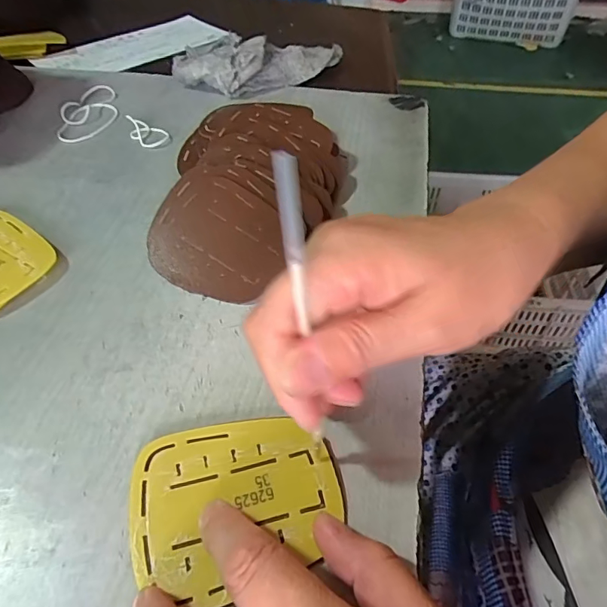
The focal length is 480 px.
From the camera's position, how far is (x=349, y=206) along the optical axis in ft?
1.08

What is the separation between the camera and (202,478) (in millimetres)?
202

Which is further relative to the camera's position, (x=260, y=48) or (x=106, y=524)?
(x=260, y=48)

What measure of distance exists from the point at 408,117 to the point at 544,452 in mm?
293

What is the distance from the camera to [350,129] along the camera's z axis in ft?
1.33

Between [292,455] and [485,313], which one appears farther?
[292,455]

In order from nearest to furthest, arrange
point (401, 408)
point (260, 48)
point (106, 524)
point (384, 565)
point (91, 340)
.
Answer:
point (384, 565)
point (106, 524)
point (401, 408)
point (91, 340)
point (260, 48)

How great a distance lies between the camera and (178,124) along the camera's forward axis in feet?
1.35

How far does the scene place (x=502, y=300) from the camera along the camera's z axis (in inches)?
7.12

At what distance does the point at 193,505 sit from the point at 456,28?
2824 mm

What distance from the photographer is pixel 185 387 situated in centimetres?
23.4

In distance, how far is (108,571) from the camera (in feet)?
0.59

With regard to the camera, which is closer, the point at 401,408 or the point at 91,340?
the point at 401,408

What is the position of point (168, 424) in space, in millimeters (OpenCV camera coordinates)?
(-63, 56, 221)

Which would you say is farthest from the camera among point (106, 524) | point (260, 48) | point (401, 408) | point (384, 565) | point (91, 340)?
point (260, 48)

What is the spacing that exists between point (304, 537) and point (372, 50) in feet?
1.96

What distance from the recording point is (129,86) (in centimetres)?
44.7

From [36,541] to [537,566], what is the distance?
0.748ft

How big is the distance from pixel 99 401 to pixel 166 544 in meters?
0.08

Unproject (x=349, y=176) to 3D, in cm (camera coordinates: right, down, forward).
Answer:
(3.4, -9.4, 35.2)

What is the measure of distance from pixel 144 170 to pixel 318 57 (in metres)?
0.24

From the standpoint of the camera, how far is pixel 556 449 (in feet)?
0.83

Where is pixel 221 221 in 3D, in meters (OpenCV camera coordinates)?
(-0.050, -0.050, 0.291)
